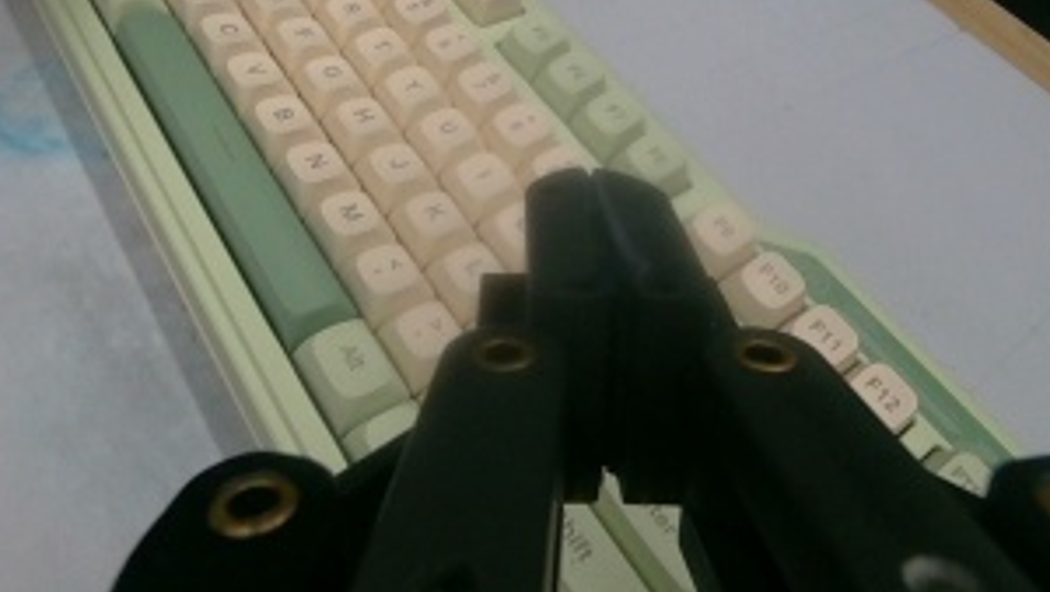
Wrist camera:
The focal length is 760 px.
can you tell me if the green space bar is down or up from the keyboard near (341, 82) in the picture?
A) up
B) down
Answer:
B
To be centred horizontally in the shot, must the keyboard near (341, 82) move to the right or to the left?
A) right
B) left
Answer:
A
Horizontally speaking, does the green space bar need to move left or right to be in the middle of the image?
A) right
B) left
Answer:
A
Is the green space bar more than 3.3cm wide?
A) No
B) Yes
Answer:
A
